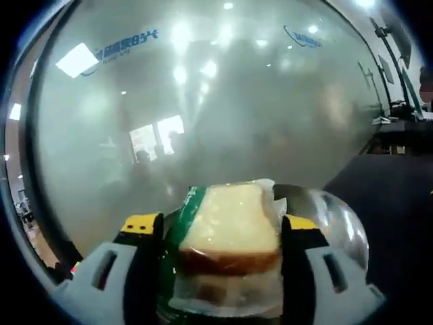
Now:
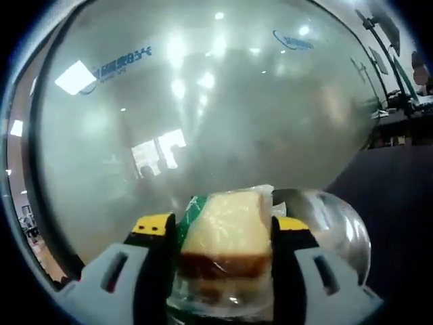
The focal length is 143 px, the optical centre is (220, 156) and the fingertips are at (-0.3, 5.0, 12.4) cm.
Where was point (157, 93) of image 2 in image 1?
[158, 78]
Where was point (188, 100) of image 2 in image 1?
[189, 87]
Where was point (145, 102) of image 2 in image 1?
[145, 86]
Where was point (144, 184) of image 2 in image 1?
[140, 169]
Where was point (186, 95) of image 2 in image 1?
[187, 82]
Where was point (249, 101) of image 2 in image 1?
[251, 93]
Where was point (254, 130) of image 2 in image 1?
[254, 123]
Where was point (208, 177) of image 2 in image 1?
[204, 166]
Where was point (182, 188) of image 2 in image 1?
[178, 176]
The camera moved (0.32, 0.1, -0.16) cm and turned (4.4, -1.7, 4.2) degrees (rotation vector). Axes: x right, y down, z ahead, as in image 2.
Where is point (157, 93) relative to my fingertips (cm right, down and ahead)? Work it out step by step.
Same point in image 1: (158, 78)
Lens distortion: too large to triangulate
Depth by eye ≈ 25.8 cm
Right of the camera ≈ -13.2 cm
Down from the camera ≈ -13.2 cm
Offset = (right, down, depth) - fingertips = (-13.2, -13.2, 25.8) - (-0.3, 5.0, 12.4) = (-12.9, -18.2, 13.4) cm
Would closing now pinch that exact spot? no
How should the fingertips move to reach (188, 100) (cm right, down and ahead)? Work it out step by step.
Same point in image 1: (189, 87)
Lens distortion: small
With the camera's turn undone = (189, 87) rotated by (-4.4, 1.7, -4.2) degrees = (190, 103)
Shift in y = 103 - 100 = 3 px, too small to triangulate
Depth by eye ≈ 27.3 cm
Right of the camera ≈ -6.6 cm
Down from the camera ≈ -11.6 cm
Offset = (right, down, depth) - fingertips = (-6.6, -11.6, 27.3) - (-0.3, 5.0, 12.4) = (-6.3, -16.6, 14.9) cm
Would closing now pinch that exact spot? no
